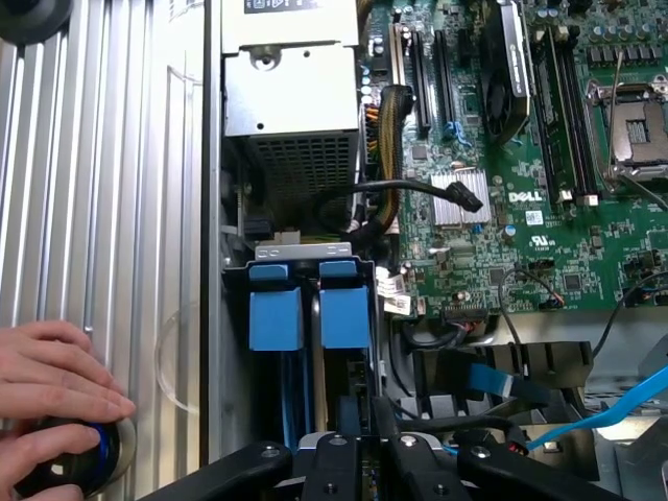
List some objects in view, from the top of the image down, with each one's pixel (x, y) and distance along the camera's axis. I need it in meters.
- black RAM module: [440, 51], 0.354 m
- black cooling fan: [504, 76], 0.288 m
- black RAM module: [421, 80], 0.348 m
- blue cable: [450, 133], 0.339 m
- silver heatsink: [446, 213], 0.325 m
- green motherboard: [590, 254], 0.325 m
- blue cable: [645, 390], 0.196 m
- blue cable: [286, 409], 0.200 m

